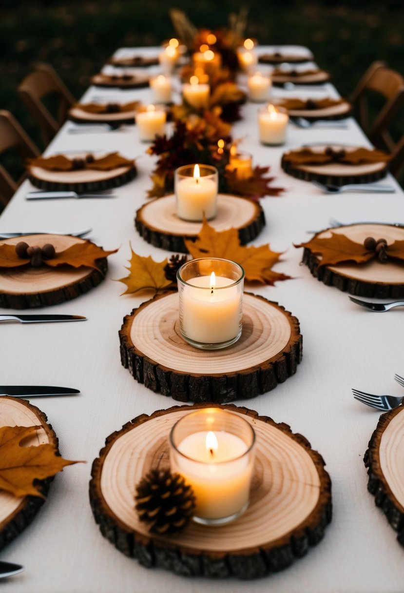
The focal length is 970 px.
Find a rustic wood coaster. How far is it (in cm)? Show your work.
Pixel: (235, 543)
Edges: (89, 489), (331, 512)
Size in the image = √((331 - 89)² + (512 - 489)²) = 243 px
True size ≈ 23.2 cm
Distance = focal length · true size / size in the image = 970 · 23.2 / 243 = 92.6 cm
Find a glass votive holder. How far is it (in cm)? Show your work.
Pixel: (214, 462)
Edges: (205, 408), (226, 522)
Size in the image = √((226 - 205)² + (522 - 408)²) = 116 px
True size ≈ 11.0 cm
Distance = focal length · true size / size in the image = 970 · 11.0 / 116 = 92.0 cm
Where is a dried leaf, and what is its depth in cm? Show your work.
Pixel: (237, 254)
Edges: (186, 239), (289, 276)
Size in the image = √((289 - 186)² + (276 - 239)²) = 109 px
True size ≈ 15.9 cm
Distance = focal length · true size / size in the image = 970 · 15.9 / 109 = 141.5 cm
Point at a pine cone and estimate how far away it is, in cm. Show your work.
Pixel: (164, 501)
Edges: (151, 469), (176, 530)
Size in the image = √((176 - 151)² + (530 - 469)²) = 66 px
True size ≈ 6.1 cm
Distance = focal length · true size / size in the image = 970 · 6.1 / 66 = 89.7 cm
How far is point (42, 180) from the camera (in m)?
1.808
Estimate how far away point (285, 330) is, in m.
1.205
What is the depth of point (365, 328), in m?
1.288
